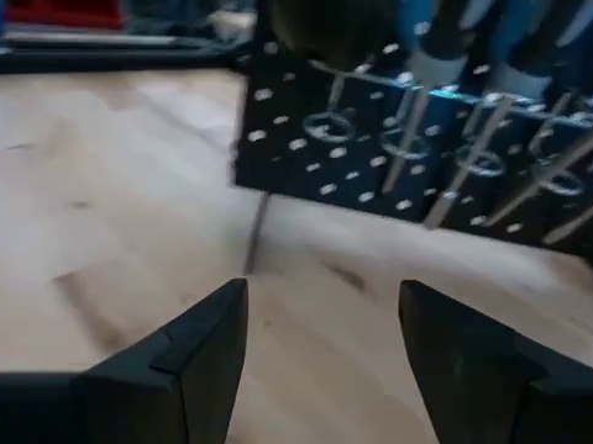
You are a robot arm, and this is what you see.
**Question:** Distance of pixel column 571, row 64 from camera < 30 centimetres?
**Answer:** Yes.

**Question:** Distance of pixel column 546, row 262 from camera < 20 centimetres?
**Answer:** No.

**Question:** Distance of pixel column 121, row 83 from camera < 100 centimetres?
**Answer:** Yes.

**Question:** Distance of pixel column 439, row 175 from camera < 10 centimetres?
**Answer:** No.

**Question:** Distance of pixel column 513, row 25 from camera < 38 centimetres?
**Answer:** Yes.

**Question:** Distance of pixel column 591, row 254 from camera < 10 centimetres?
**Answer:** No.

